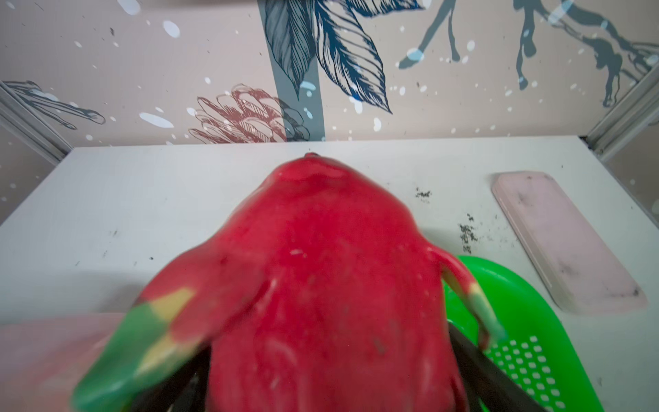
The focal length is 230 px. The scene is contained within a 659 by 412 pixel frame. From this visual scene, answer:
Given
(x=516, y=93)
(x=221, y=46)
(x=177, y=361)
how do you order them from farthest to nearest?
(x=516, y=93) > (x=221, y=46) > (x=177, y=361)

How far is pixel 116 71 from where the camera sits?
0.431 metres

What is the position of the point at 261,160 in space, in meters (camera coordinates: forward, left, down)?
(0.480, 0.139, -0.082)

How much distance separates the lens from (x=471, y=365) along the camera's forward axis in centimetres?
7.1

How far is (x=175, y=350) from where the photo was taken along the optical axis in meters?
0.060

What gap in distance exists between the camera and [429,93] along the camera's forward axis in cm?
44.1

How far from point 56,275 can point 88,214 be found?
10.9 cm

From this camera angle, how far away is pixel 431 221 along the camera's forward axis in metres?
0.378

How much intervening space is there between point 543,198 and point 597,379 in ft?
0.701

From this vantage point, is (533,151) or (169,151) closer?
(533,151)

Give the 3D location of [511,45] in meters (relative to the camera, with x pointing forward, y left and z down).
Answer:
(0.376, -0.298, -0.240)

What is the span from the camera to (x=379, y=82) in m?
0.430

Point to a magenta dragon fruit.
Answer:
[320, 257]

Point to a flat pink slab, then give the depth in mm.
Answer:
(564, 242), 311 mm

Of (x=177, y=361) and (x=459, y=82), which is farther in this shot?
(x=459, y=82)

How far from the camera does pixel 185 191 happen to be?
1.462ft

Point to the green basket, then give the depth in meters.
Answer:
(534,314), 0.209 meters

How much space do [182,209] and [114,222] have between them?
0.119 m

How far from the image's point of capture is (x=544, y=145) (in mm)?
456

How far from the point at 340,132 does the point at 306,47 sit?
0.167 m
